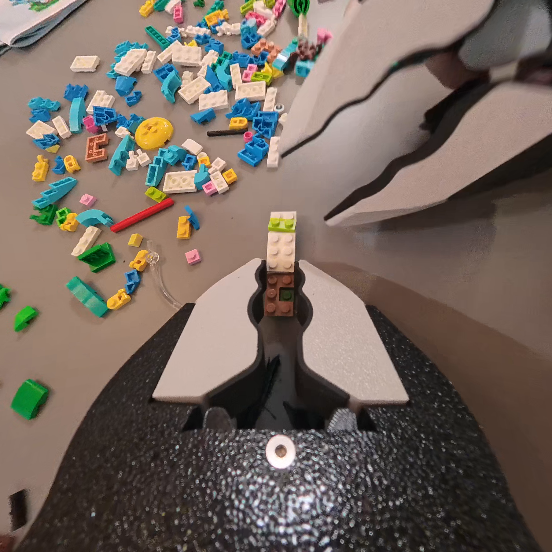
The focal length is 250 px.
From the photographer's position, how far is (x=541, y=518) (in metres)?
0.101

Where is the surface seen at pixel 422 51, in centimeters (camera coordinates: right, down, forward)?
(5.2, -7.9, 8.8)

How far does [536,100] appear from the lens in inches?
3.40

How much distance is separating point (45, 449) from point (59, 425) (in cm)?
1.3

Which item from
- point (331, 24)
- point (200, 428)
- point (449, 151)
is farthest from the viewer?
point (331, 24)

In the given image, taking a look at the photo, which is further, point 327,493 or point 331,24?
point 331,24

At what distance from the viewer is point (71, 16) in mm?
281

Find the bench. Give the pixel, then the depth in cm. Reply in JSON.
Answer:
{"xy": [429, 273], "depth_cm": 14.1}

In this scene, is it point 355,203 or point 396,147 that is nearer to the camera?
point 355,203

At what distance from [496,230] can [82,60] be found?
377 millimetres

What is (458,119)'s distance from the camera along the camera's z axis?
95mm

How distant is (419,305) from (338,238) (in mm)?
60

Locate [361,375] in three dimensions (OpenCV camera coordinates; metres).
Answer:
(0.024, 0.028, 0.068)

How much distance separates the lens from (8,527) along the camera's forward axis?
0.412ft

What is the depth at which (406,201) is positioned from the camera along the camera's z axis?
0.369 feet

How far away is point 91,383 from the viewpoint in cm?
14.5

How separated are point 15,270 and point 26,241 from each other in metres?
0.023

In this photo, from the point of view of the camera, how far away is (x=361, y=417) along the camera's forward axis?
0.202ft
